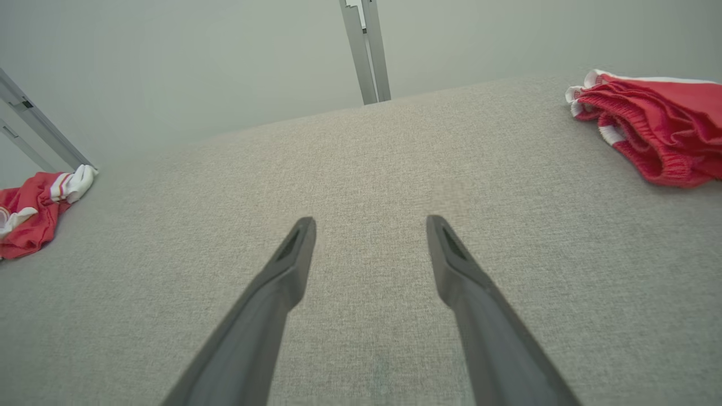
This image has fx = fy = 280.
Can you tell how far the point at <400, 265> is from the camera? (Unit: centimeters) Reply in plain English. Measured from the camera, the point at <400, 265> is 20.6 cm away.
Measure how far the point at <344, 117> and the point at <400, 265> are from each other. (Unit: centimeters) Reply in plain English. The distance separating the point at <344, 117> and the point at <400, 265> is roughly 28.4 cm.
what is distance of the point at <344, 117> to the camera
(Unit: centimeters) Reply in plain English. Looking through the camera, the point at <344, 117> is about 42.2 cm away.
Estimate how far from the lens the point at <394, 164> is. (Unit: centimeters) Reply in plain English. Looking through the camera, the point at <394, 164> is about 29.0 cm away.
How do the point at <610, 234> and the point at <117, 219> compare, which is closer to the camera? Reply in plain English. The nearer to the camera, of the point at <610, 234> and the point at <117, 219>, is the point at <610, 234>.
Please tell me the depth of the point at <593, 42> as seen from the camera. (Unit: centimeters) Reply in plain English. In camera coordinates, the point at <593, 42> has a depth of 61.1 cm.
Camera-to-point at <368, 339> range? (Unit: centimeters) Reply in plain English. Relative to the camera, the point at <368, 339> sits at a depth of 17.7 cm.
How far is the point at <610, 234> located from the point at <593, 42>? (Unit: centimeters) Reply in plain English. The vector from the point at <610, 234> to the point at <593, 42> has a length of 68.2 cm.
